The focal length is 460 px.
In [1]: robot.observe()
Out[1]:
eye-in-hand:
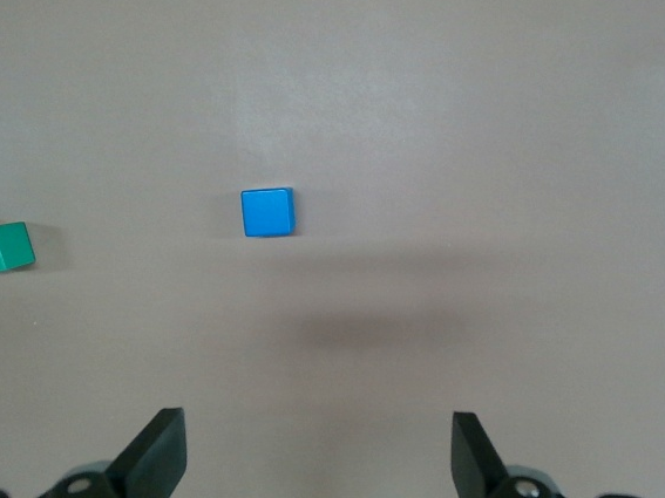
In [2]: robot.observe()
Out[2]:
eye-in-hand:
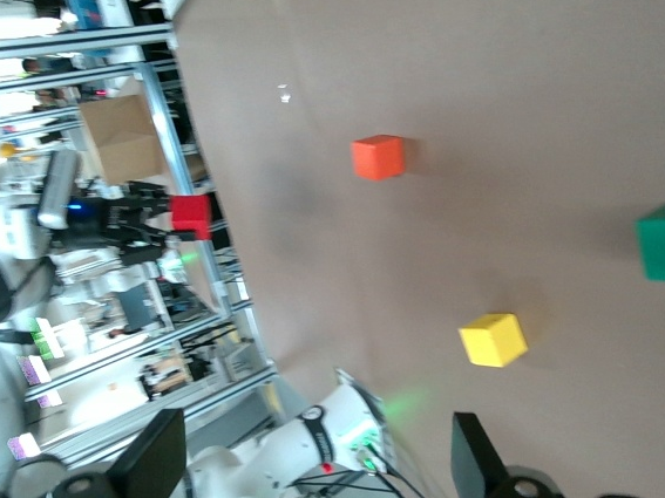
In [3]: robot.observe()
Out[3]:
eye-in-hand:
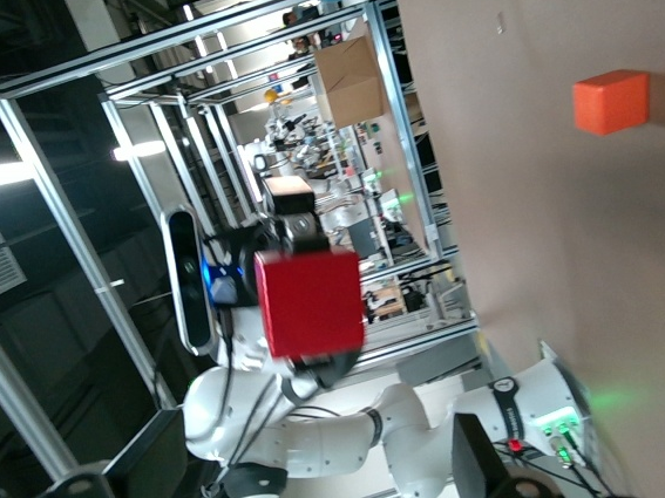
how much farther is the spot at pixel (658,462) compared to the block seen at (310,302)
By about 0.392 m.
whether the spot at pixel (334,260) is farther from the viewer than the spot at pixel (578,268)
nope
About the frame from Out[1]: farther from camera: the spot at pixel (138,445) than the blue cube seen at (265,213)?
nope
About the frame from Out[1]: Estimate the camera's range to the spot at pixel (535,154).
I'd estimate 0.513 m.
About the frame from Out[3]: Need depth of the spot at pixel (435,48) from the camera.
The depth is 1.093 m.
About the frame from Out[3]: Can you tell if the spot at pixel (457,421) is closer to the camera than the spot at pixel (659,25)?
yep
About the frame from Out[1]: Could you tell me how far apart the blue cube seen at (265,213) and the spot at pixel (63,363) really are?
I'd say 0.337 m.
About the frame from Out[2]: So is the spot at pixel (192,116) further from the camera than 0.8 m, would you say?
yep
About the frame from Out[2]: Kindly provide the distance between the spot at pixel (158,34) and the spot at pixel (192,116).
Around 0.279 m.
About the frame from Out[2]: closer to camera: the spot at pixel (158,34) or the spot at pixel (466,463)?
The closer one is the spot at pixel (466,463).
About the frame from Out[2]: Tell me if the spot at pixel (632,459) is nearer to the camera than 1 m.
yep
